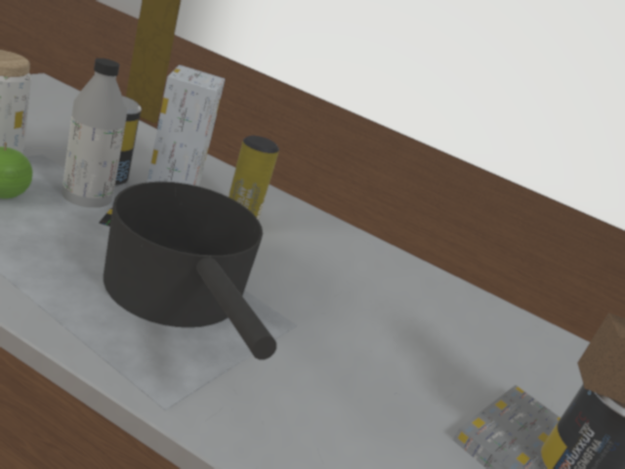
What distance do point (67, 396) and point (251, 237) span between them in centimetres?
120.6

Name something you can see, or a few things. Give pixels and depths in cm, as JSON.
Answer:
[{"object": "pot", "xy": [178, 276], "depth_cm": 63.7}, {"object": "can", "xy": [254, 172], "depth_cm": 86.6}]

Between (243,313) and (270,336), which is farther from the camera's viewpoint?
(243,313)

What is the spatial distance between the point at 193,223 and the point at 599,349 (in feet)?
1.606

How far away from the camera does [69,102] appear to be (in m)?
1.152

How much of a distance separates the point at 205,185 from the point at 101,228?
0.246 metres

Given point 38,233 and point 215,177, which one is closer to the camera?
point 38,233

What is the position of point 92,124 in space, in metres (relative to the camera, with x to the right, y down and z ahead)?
(-0.280, -0.140, 0.781)

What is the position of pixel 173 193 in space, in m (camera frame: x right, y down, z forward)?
(-0.174, -0.051, 0.768)

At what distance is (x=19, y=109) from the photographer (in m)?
0.837

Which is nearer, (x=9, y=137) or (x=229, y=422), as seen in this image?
(x=229, y=422)

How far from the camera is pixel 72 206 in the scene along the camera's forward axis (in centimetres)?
82.6

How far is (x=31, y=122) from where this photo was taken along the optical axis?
1023 millimetres

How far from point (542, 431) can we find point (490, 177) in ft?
14.296

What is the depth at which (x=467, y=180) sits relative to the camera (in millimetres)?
4574

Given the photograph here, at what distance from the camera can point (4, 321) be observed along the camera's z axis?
603 mm

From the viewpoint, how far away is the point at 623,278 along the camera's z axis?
12.331ft

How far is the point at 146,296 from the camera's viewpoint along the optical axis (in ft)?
2.141
